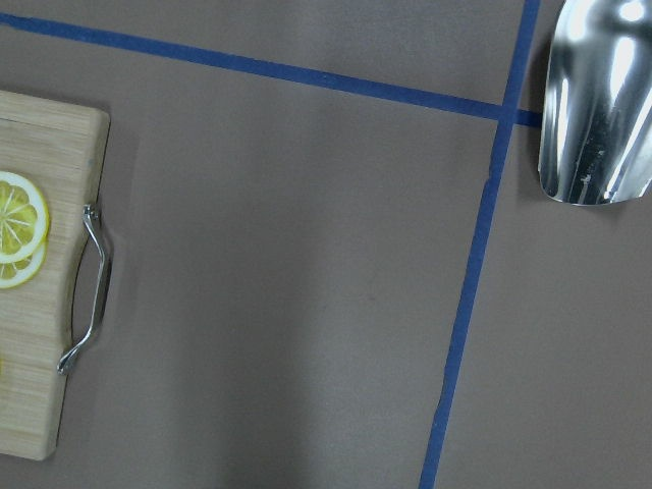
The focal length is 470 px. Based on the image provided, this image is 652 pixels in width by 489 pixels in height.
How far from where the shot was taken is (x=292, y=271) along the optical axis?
324mm

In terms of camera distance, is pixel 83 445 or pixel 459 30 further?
pixel 83 445

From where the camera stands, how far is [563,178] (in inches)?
12.01

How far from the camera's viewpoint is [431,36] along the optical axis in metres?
0.313

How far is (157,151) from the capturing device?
1.055 feet

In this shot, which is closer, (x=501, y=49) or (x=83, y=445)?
(x=501, y=49)

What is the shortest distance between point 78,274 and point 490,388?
29.5cm

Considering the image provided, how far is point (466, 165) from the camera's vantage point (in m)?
0.317

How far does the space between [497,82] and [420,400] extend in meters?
0.223

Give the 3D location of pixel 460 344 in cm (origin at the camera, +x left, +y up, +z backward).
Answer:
(-9.2, -7.0, -32.4)

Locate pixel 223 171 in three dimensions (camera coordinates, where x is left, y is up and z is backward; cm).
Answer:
(7.1, 4.9, -32.1)

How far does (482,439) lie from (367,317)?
0.117 metres

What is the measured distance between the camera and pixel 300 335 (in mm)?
326

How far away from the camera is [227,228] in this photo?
32.3cm

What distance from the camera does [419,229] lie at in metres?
0.320

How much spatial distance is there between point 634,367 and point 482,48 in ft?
0.788

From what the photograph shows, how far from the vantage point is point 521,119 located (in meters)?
0.315

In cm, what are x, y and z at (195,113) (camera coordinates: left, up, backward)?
(9.0, 8.8, -32.0)

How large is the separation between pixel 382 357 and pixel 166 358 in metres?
0.150
